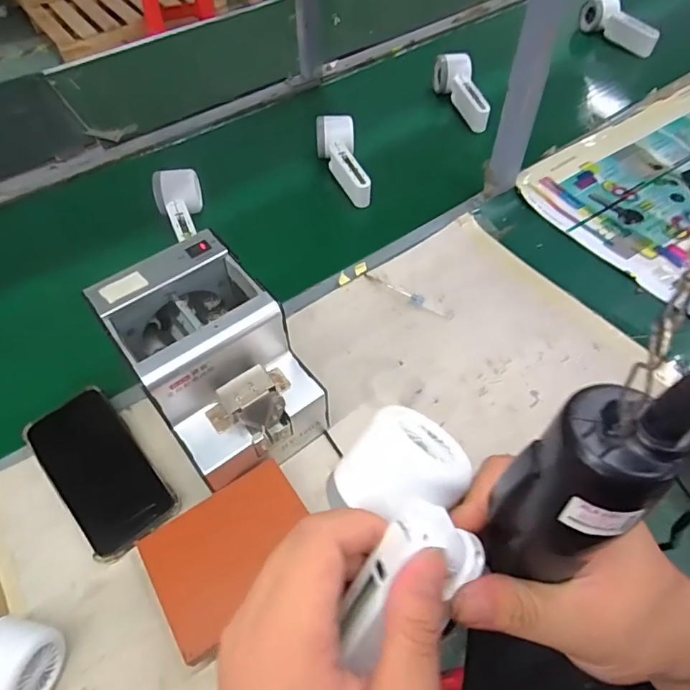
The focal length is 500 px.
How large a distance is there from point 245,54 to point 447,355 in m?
1.050

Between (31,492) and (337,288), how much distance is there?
379 millimetres

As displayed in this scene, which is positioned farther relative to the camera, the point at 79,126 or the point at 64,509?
the point at 79,126

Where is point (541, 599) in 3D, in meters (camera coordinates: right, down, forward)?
(0.081, 0.105, 0.207)

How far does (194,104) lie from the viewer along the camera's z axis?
1.231 meters

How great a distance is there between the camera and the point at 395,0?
1.505 m

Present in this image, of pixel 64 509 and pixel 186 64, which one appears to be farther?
pixel 186 64

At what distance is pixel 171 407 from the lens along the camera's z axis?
42.3 cm

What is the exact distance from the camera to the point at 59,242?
2.660 feet

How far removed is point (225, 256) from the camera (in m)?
0.450

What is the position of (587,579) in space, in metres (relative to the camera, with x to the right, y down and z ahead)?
(0.102, 0.098, 0.209)

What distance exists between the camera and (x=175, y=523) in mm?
413

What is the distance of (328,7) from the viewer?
1552 millimetres

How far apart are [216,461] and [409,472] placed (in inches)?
9.00

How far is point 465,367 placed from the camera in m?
0.555

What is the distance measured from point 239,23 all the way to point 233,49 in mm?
59

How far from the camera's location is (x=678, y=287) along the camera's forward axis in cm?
62.5

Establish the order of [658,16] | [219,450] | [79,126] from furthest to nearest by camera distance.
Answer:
[658,16] → [79,126] → [219,450]

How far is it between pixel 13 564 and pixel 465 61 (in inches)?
37.95

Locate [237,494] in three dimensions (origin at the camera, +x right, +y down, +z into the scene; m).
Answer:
(-0.094, 0.130, 0.433)

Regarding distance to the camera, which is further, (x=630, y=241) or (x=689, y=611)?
(x=630, y=241)

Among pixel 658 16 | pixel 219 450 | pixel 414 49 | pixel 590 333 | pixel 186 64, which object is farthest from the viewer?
pixel 658 16

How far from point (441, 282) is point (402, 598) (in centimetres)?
48.1
